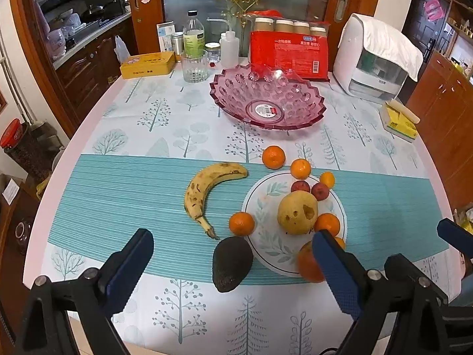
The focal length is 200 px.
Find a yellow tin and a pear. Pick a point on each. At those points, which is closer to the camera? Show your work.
Yellow tin: pixel (147, 65), depth ≈ 56.4 cm
Pear: pixel (297, 214), depth ≈ 28.6 cm
Comparison: 28.6 < 56.4
Closer: pear
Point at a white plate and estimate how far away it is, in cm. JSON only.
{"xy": [266, 209], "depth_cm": 35.1}
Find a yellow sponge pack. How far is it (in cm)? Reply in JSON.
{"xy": [400, 121], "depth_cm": 46.0}
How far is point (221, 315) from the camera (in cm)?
25.0
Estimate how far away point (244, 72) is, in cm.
51.4
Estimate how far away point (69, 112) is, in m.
0.975
